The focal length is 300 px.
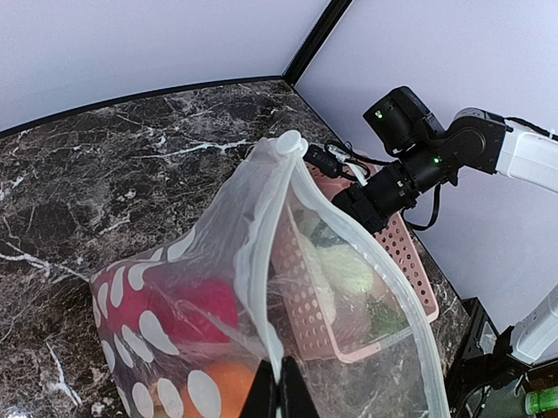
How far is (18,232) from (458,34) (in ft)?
2.52

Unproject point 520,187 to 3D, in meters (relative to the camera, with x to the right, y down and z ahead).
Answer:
(0.494, -0.045, 0.448)

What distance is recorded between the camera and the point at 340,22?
23.14 inches

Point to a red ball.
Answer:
(205, 305)

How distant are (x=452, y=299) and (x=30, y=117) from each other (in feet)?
2.77

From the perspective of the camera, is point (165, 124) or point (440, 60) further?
point (440, 60)

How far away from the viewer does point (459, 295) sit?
61.2 cm

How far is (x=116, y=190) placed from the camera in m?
0.35

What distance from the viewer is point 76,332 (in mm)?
243

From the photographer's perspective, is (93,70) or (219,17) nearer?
(93,70)

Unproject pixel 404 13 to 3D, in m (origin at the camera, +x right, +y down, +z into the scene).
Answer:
(0.277, -0.408, 0.484)

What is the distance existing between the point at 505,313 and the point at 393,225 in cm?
43.2

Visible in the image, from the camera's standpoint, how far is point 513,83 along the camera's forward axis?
393mm

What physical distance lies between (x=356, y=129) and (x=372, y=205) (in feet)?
1.25

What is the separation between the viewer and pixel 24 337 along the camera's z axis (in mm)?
212

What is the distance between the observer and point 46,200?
0.960ft

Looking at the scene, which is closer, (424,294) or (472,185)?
(424,294)

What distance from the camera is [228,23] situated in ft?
1.51

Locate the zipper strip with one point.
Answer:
[250,252]
